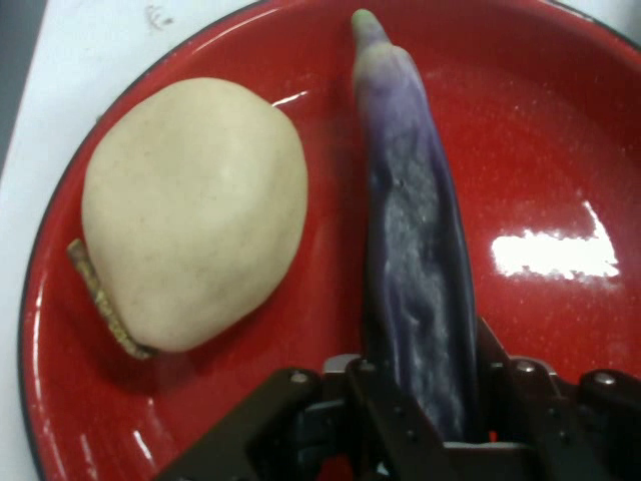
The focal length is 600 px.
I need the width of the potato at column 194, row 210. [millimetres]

Around 83mm across.

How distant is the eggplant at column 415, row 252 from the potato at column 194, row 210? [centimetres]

My estimate is 6.6cm.

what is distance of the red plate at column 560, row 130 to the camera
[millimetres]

The red plate at column 560, row 130 sits about 235mm away.

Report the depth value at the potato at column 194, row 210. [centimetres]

I'd say 17.9cm.

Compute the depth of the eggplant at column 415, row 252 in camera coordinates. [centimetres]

17.5cm from the camera.

